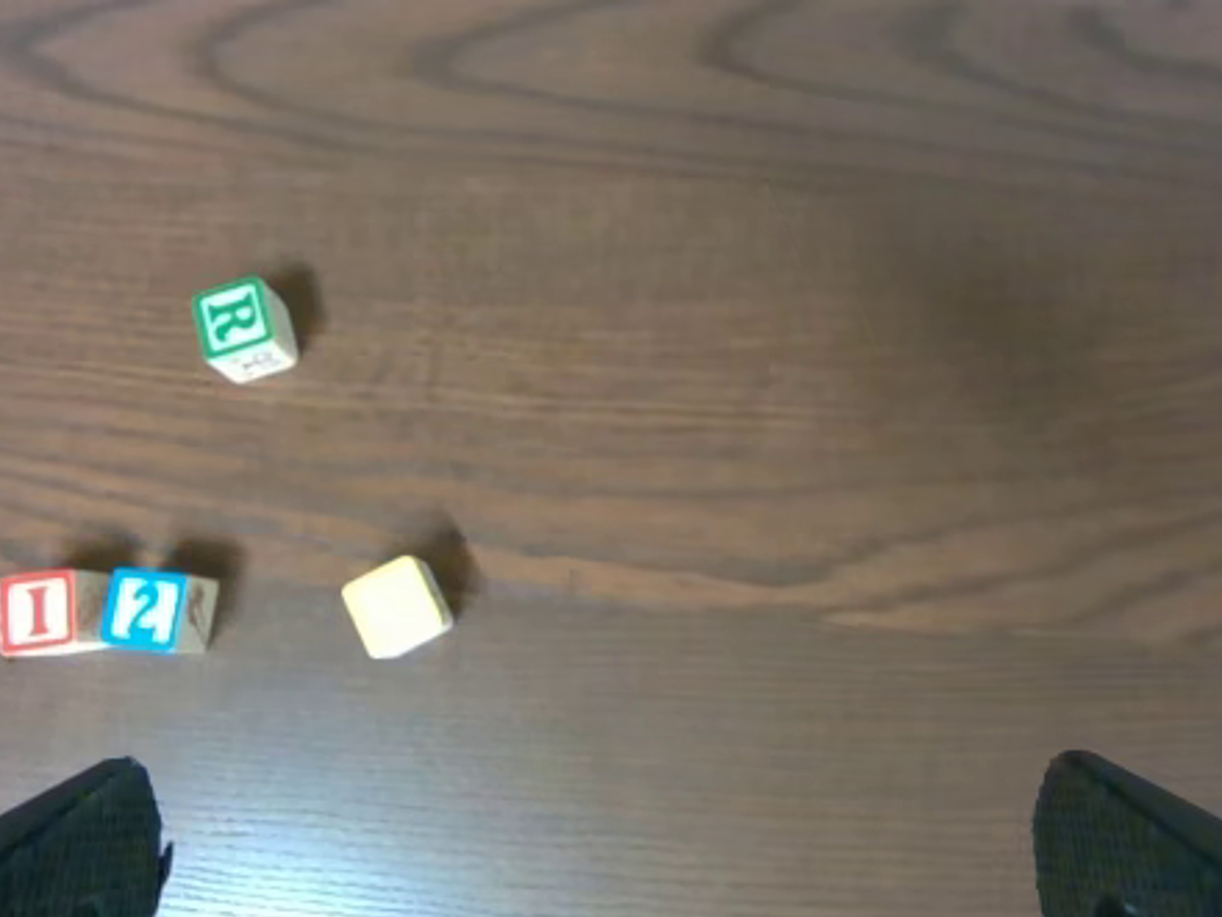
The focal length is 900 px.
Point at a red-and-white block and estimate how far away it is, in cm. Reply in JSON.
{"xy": [51, 598], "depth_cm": 34.6}
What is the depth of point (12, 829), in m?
0.076
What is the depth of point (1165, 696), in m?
0.356
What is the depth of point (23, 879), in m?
0.075
